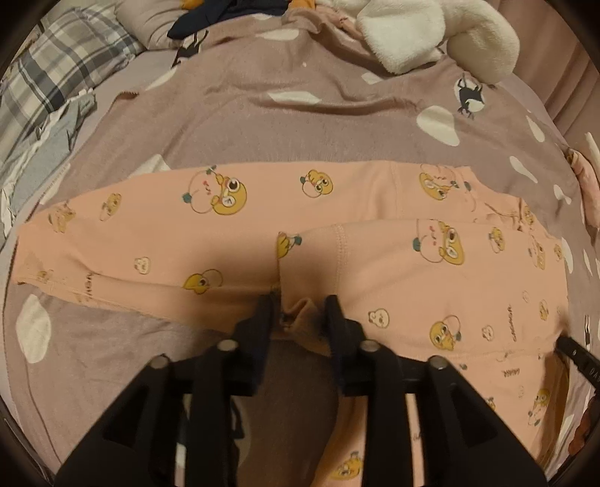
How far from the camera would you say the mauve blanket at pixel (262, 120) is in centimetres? 19.6 centimetres.
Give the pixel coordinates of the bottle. I can't see the bottle here.
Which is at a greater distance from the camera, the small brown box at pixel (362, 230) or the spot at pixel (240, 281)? I can't answer that: there isn't a small brown box in the photo.
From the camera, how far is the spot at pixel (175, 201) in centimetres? 15.2 centimetres.
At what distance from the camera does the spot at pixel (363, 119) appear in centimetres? 21.8 centimetres.
